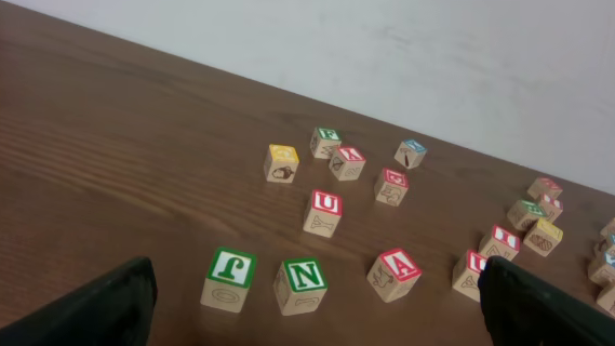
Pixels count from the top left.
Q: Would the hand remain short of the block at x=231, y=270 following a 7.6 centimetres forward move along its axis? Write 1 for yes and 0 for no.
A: 1
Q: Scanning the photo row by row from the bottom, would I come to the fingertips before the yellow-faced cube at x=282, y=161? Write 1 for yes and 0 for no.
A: 1
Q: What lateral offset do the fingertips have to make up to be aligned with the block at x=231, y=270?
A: Left by 6 centimetres
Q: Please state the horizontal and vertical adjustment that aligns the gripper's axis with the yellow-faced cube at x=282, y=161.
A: Left by 3 centimetres, then down by 11 centimetres
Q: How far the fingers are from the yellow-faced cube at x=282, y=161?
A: 29 centimetres
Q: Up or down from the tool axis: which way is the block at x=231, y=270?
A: Down
